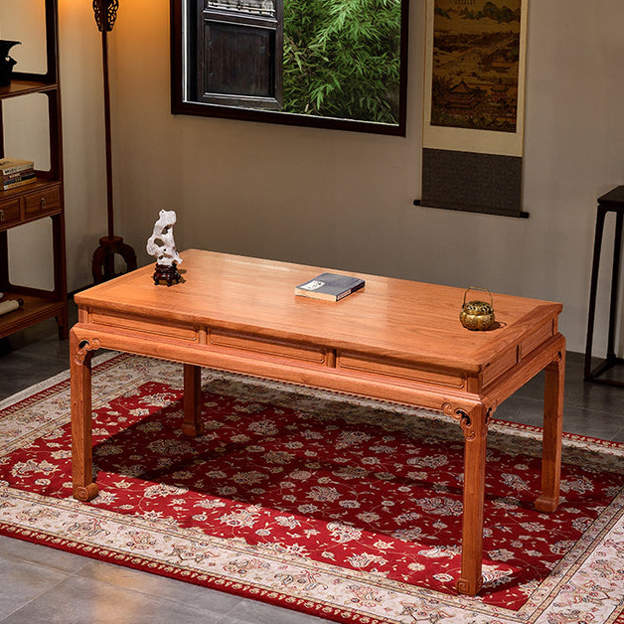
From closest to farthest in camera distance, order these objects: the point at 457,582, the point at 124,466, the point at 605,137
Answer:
the point at 457,582
the point at 124,466
the point at 605,137

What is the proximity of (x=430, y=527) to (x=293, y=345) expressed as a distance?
95 cm

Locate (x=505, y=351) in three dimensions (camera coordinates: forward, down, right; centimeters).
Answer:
(416, 13, 65)

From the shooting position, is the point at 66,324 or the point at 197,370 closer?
the point at 197,370

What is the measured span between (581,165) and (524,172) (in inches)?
12.4

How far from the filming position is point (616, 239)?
6.44 meters

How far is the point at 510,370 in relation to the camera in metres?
4.27

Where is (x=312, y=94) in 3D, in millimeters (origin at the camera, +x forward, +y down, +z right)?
(7233, -1267, 3)

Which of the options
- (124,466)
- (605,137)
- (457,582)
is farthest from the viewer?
(605,137)

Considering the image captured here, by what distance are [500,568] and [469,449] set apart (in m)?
0.58

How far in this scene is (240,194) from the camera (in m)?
7.50

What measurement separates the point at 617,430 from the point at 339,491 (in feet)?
4.90

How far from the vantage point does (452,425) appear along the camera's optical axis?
5730 millimetres

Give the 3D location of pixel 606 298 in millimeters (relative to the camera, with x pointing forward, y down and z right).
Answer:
(6593, -71, 1569)

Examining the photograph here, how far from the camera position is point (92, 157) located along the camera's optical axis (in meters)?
7.68

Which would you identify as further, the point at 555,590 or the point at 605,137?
the point at 605,137

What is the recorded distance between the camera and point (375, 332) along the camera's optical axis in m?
4.29

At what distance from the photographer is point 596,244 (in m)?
6.21

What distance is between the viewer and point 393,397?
13.6 feet

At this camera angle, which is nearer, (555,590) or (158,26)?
(555,590)

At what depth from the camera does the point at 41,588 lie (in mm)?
4231

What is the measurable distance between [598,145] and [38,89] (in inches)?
115

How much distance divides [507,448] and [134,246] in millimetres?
3372
